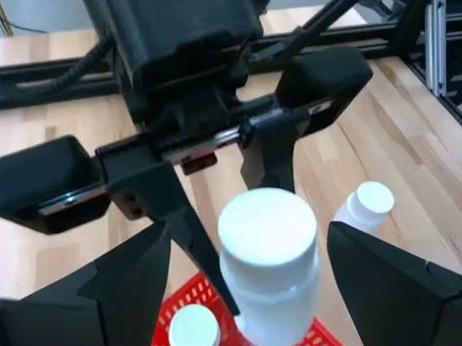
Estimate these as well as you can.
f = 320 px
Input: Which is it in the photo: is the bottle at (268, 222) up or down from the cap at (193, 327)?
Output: Up
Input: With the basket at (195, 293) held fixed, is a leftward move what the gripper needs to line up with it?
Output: Yes
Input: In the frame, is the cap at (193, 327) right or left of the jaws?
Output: Left
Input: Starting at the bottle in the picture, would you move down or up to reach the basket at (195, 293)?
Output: Down
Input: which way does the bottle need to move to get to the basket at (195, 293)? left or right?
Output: Left
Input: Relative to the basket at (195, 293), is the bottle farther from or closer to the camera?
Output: Closer
